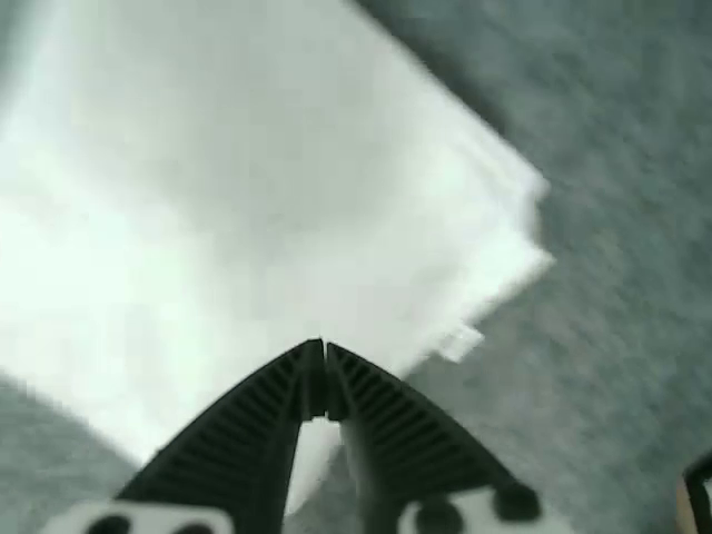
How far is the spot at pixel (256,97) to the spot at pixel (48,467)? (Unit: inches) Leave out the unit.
6.8
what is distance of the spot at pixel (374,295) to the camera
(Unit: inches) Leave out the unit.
7.1
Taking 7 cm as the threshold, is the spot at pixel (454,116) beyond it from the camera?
Yep
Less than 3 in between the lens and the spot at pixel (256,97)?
Nope
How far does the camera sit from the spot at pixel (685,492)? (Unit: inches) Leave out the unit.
8.2
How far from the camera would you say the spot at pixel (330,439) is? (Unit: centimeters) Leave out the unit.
20.1
